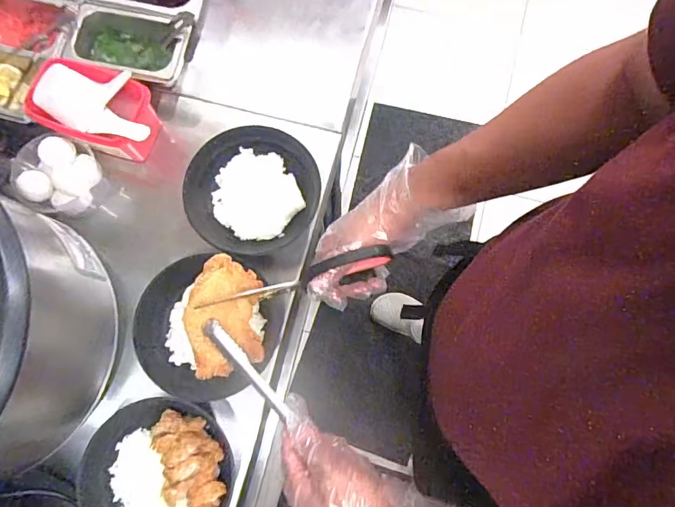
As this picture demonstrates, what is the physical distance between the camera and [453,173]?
0.448 meters

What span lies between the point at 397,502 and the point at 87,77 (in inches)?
26.84

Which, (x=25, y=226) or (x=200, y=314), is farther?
(x=25, y=226)

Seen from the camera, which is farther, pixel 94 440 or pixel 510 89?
pixel 510 89

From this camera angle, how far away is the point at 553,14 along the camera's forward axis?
2026 millimetres

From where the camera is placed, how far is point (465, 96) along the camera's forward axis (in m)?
2.345

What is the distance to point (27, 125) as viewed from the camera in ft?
2.237

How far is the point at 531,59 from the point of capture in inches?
86.37

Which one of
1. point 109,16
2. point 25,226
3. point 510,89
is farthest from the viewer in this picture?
point 510,89

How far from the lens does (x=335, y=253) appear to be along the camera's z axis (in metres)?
0.464

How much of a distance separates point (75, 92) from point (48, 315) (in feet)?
1.033

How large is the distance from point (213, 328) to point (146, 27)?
0.543 meters

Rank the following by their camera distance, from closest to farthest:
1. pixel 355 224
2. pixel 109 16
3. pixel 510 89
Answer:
pixel 355 224 < pixel 109 16 < pixel 510 89

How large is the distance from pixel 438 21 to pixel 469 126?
2.728 ft

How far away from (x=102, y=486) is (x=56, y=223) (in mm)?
334

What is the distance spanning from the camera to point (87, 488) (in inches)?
22.38

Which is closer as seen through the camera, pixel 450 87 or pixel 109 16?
pixel 109 16

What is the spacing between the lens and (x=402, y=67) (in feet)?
7.593

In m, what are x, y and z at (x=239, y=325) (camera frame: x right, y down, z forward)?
(-0.102, 0.075, 0.483)

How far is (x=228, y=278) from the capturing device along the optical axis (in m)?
0.507

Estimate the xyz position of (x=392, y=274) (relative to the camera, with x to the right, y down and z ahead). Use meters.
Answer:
(0.062, 0.024, 0.528)

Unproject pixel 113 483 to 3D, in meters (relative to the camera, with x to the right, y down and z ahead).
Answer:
(-0.279, 0.287, 0.578)

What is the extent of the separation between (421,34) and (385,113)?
2.808 feet
